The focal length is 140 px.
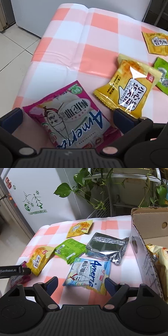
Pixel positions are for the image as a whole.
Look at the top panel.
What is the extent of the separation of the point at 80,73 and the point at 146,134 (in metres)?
0.125

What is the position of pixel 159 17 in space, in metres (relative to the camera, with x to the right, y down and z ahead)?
(0.310, -0.256, 0.468)

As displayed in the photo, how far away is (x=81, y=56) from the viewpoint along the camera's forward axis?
207 mm

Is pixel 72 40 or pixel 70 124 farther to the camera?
pixel 72 40

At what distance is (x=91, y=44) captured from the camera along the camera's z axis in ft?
0.733

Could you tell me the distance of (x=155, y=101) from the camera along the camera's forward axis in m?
0.182

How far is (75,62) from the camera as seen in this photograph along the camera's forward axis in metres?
0.199

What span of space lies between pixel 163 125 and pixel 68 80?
0.126m

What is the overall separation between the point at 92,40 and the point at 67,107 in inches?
5.10

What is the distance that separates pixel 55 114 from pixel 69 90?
0.036m

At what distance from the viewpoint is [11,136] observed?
0.228 feet

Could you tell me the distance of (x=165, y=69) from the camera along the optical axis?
0.664ft

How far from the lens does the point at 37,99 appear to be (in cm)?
16.1

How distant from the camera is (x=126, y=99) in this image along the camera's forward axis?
163 mm

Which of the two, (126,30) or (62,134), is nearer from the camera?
(62,134)

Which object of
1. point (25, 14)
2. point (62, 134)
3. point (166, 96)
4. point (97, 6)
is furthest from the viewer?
point (25, 14)

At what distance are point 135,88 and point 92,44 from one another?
0.103 metres

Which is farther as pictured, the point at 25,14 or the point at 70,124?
the point at 25,14

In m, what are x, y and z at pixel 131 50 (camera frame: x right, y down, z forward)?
(0.083, -0.057, 0.234)

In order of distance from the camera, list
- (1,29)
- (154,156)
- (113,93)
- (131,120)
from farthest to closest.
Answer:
(1,29)
(113,93)
(131,120)
(154,156)

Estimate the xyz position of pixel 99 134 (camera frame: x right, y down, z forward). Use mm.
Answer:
(16, 51, 137)

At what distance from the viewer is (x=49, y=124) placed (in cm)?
13.2

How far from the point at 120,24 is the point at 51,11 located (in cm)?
26.5
